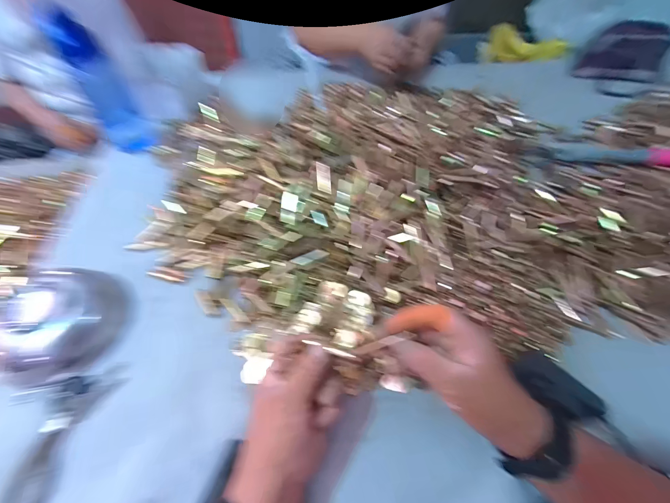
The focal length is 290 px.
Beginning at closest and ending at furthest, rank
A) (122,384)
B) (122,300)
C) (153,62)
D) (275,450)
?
(275,450), (122,384), (122,300), (153,62)

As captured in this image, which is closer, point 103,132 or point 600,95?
point 103,132

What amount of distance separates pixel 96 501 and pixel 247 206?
33.3 cm

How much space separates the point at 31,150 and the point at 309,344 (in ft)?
4.27

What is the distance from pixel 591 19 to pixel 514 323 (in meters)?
1.38

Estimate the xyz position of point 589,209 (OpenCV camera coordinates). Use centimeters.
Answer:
(36.2, -6.0, 41.3)

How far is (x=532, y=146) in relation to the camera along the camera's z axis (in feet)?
1.75

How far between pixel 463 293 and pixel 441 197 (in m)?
0.15

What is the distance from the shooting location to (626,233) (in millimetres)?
408

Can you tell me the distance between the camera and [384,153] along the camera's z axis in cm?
42.2

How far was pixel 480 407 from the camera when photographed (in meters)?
0.23

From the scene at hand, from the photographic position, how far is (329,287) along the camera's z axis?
1.223 feet

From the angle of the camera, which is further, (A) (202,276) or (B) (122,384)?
(A) (202,276)

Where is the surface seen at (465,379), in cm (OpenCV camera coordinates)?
(10.2, 10.0, 22.8)

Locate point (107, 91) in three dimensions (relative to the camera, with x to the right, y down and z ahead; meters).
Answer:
(-0.404, -0.285, 0.517)

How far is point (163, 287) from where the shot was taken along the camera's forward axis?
1.257ft

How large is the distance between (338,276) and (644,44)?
30.81 inches

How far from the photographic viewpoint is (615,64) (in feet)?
2.02

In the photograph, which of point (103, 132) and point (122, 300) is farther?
point (103, 132)

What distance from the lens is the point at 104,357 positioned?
33.6cm

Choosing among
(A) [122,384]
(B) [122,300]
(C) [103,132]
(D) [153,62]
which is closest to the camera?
(A) [122,384]

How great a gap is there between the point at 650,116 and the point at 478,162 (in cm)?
39.2

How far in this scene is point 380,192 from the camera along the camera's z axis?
40.5 centimetres
